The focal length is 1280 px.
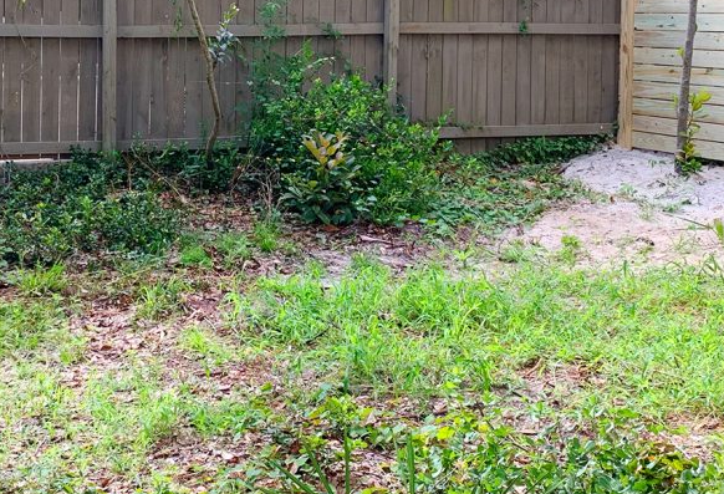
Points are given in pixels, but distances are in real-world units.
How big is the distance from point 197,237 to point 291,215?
0.87 m

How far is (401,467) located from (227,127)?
5.69 metres

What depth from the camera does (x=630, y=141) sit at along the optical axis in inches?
427

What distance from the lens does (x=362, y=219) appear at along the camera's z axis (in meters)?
8.51

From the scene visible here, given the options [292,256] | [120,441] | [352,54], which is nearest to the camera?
[120,441]

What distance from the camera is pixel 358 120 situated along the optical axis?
29.2 feet

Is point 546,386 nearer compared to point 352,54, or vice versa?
point 546,386

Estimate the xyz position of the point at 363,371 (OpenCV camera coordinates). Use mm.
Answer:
(8, 502, 5157)

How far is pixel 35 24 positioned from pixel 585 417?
226 inches

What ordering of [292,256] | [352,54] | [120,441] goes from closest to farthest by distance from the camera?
[120,441], [292,256], [352,54]

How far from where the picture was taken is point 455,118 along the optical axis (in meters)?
10.4

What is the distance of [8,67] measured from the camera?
28.6 feet

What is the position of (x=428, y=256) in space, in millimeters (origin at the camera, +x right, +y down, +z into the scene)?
(405, 61, 7791)

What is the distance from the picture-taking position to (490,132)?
1057 centimetres

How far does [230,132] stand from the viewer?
31.2 ft

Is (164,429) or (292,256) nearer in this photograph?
(164,429)

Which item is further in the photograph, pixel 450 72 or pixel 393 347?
pixel 450 72

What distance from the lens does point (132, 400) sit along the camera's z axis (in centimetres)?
514

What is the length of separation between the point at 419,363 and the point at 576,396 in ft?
2.19

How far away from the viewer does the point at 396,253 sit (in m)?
7.88

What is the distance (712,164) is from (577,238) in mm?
2313

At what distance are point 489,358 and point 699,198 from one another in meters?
4.40

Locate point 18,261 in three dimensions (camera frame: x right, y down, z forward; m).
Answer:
(-1.97, 0.09, 7.31)
